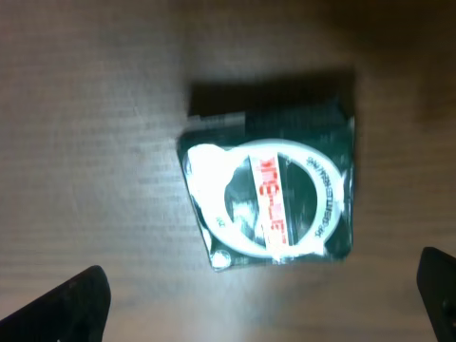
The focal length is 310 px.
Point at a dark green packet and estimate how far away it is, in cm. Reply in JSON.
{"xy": [259, 157], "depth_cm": 10.8}
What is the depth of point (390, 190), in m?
0.14
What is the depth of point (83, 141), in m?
0.13
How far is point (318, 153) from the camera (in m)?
0.11
